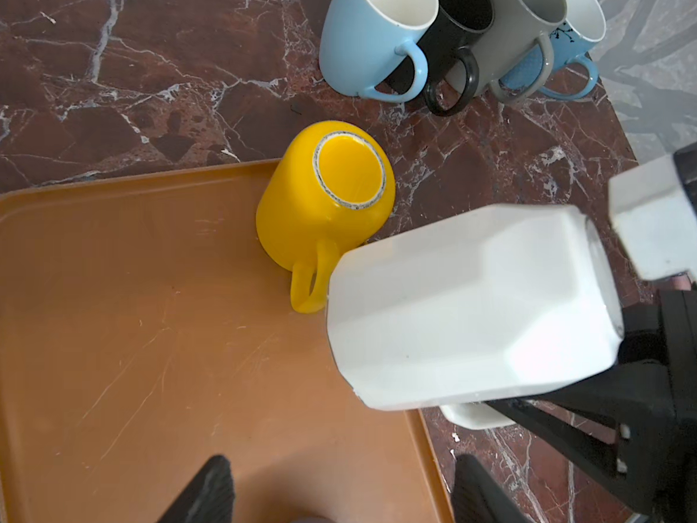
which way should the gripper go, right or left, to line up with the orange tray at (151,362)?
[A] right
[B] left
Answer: B
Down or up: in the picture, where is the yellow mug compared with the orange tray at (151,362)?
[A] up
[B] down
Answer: A
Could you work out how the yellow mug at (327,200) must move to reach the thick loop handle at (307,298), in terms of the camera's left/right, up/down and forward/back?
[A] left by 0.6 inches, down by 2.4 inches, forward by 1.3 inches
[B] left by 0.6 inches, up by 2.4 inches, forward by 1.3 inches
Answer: A
